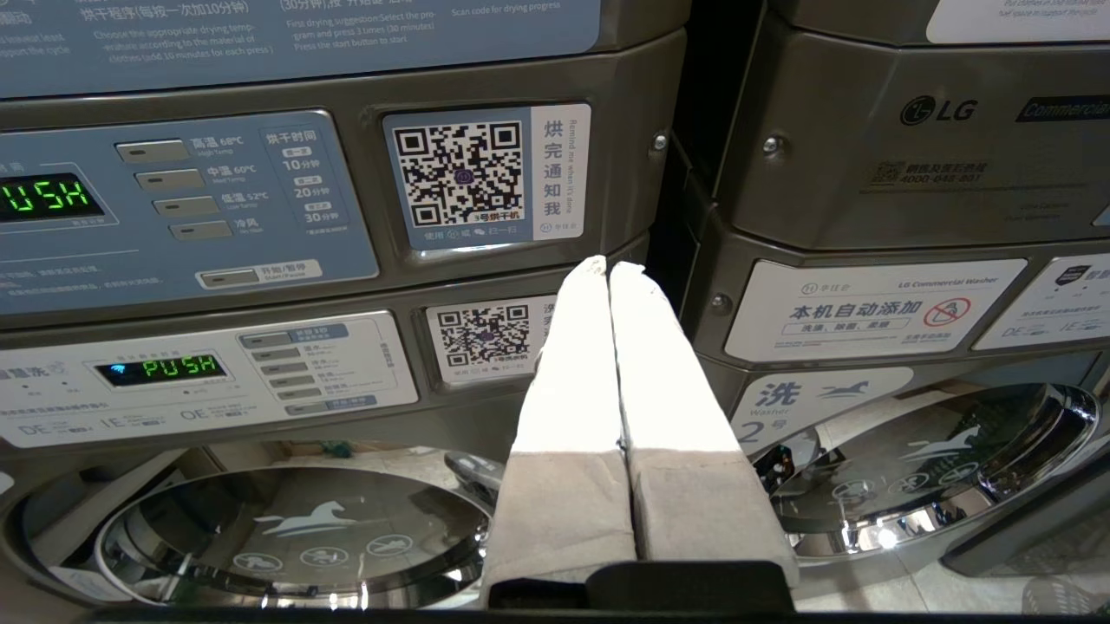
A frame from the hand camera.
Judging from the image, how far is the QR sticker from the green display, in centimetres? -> About 25.0 cm apart.
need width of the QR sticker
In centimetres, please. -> Looks like 10.0 cm.
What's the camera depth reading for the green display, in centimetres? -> 36.5 cm, roughly.
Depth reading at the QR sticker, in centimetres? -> About 29.8 cm from the camera.
